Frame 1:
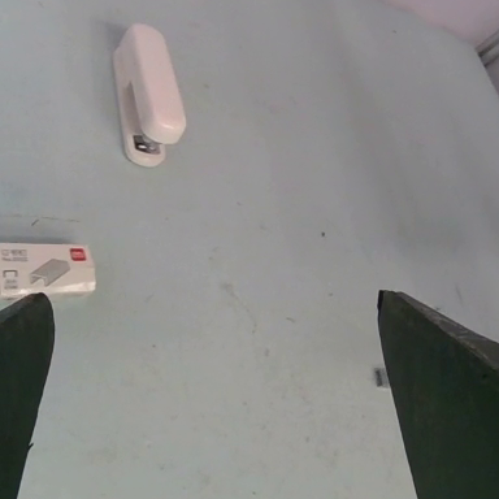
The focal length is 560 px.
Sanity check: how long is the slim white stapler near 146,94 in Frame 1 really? 10.4 centimeters
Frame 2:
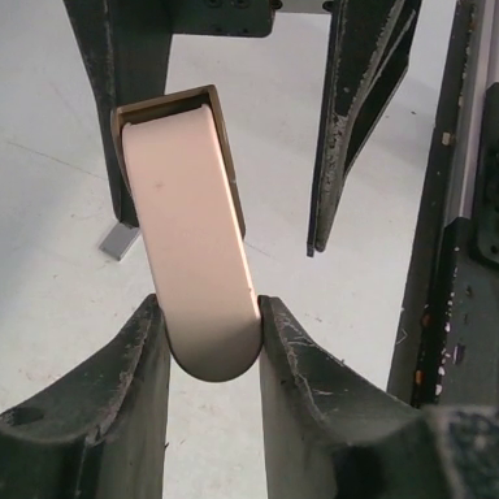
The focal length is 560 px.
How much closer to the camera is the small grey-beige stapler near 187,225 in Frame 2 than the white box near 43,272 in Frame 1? 17.6 centimeters
